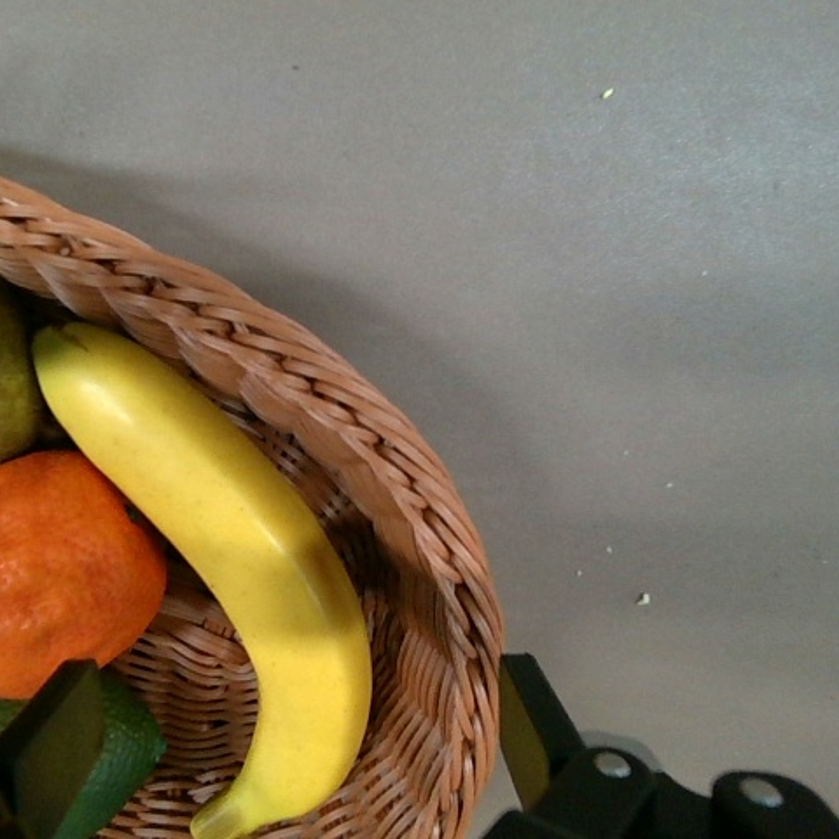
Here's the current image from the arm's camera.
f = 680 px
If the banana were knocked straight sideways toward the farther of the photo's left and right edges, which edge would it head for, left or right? right
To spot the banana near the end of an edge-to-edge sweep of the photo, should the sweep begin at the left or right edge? right
